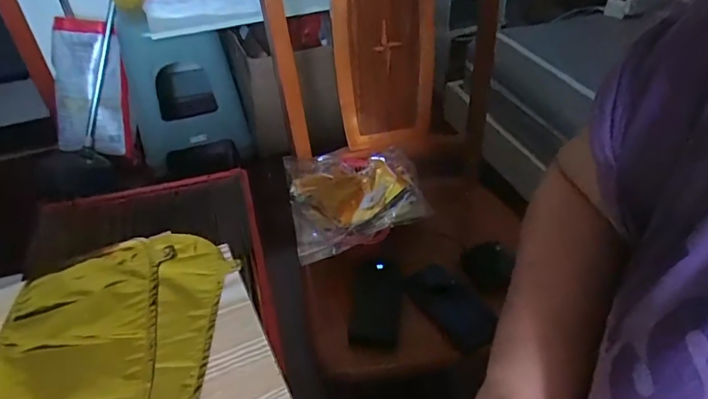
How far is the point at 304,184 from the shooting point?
89.9 cm

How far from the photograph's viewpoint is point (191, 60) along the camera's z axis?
1.68m

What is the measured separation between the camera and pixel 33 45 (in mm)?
1736

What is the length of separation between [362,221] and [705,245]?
0.65m

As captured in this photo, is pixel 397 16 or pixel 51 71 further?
pixel 51 71

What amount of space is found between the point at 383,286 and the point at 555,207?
1.668 ft

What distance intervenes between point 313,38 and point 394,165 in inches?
42.73

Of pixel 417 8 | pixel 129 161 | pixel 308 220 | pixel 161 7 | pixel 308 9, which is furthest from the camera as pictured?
pixel 129 161

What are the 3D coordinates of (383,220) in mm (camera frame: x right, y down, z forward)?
(49, 35, 829)

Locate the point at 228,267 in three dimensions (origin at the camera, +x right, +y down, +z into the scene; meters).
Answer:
(-0.107, 0.058, 0.431)

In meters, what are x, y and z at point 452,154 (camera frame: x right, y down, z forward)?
(0.217, -0.099, 1.106)

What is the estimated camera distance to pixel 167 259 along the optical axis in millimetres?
442

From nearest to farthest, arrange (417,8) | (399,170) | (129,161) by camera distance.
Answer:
1. (399,170)
2. (417,8)
3. (129,161)

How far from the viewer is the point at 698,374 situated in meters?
0.19

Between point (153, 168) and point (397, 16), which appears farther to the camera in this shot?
point (153, 168)

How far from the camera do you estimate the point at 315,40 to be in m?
1.91

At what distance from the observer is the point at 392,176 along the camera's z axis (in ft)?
3.05

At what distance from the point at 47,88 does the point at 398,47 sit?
1.47 m

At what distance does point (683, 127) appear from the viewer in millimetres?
287

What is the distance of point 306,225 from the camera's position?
836 millimetres

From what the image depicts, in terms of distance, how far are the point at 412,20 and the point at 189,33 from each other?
84.1cm

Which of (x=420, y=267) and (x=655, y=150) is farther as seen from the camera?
(x=420, y=267)

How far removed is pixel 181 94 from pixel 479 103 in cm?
113.9
